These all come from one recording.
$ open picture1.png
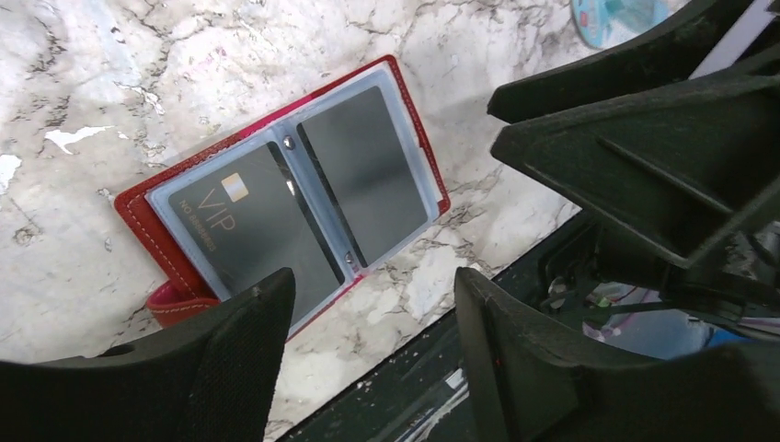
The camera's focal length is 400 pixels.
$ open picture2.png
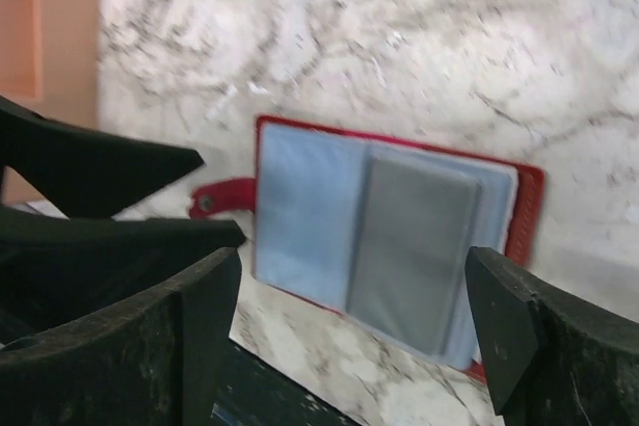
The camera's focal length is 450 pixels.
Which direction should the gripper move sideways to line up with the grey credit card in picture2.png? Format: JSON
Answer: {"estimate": "right"}
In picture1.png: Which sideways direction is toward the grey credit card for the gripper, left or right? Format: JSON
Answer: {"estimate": "left"}
